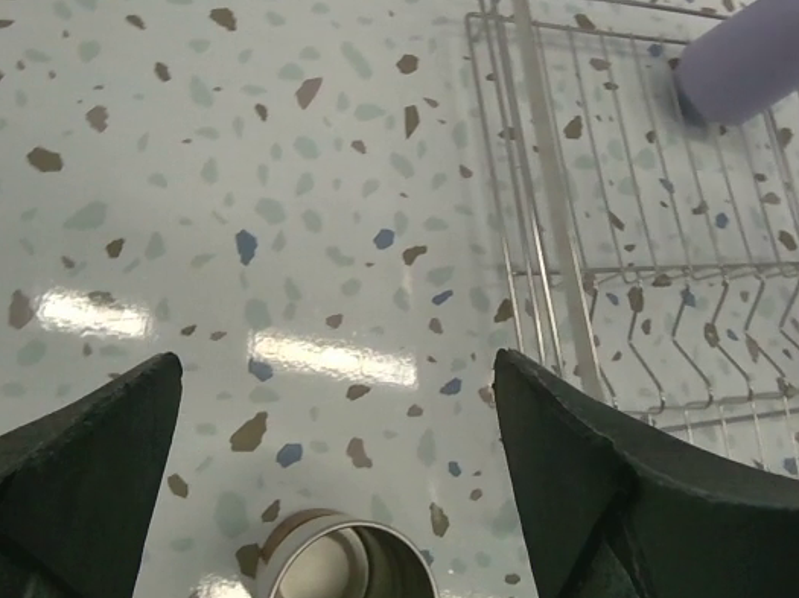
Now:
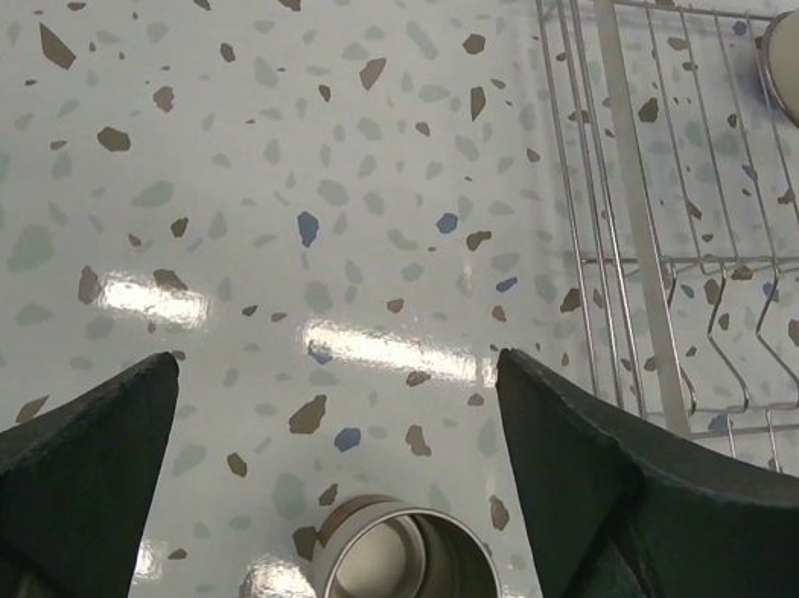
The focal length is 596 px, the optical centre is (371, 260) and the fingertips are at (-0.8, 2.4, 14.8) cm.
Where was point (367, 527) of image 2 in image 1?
[310, 541]
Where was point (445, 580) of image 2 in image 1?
[387, 589]
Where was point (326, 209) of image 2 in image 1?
[264, 227]
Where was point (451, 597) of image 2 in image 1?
out of view
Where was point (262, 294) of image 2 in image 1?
[201, 313]
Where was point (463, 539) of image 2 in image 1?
[402, 549]
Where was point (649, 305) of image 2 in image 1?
[572, 314]
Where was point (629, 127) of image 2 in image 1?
[554, 143]
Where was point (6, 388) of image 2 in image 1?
out of view
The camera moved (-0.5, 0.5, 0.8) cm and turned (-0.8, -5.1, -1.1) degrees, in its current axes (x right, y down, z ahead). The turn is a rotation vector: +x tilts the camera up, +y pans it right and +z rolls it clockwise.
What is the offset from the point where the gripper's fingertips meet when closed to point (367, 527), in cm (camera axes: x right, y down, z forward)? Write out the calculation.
Match in image 1: (310, 541)
Lens distortion: small
Corrected for the turn = (310, 541) rotated by (0.8, 5.1, 1.1) degrees = (358, 529)
Parallax in x = 358 - 367 = -9 px, too small to triangulate
Depth by eye ~ 24.7 cm
Right of the camera = (x - centre x) * depth / focal length = (367 - 371) * 24.7 / 596 = -0.2 cm
Down from the camera = (y - centre y) * depth / focal length = (527 - 260) * 24.7 / 596 = 11.1 cm
Offset = (right, down, depth) - fingertips = (-0.2, 11.1, 24.7) - (-0.8, 2.4, 14.8) = (0.6, 8.7, 9.9) cm
Between the fingers? no
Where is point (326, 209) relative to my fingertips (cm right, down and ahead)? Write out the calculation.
Match in image 1: (264, 227)
Lens distortion: small
Corrected for the turn = (264, 227) rotated by (0.8, 5.1, 1.1) degrees = (319, 218)
Parallax in y = 218 - 209 = 9 px, too small to triangulate
Depth by eye ~ 36.2 cm
Right of the camera = (x - centre x) * depth / focal length = (326 - 371) * 36.2 / 596 = -2.7 cm
Down from the camera = (y - centre y) * depth / focal length = (209 - 260) * 36.2 / 596 = -3.1 cm
Offset = (right, down, depth) - fingertips = (-2.7, -3.1, 36.2) - (-0.8, 2.4, 14.8) = (-1.9, -5.5, 21.4) cm
Between the fingers? no
